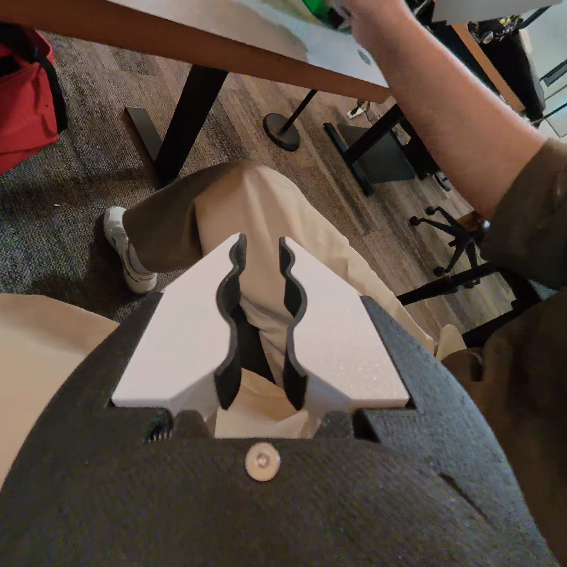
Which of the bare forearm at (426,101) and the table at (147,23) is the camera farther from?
the bare forearm
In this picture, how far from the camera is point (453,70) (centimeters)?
30.4 cm
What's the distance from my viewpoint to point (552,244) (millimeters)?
304 mm
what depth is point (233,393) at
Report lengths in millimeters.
75 mm
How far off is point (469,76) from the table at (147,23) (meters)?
0.320 m
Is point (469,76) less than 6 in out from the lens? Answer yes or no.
no
